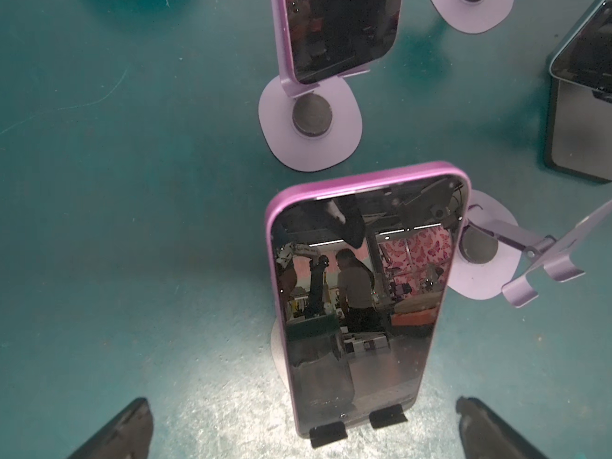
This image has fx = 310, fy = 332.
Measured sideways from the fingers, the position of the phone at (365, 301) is 26 millimetres right.
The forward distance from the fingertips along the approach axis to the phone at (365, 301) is 39 millimetres.
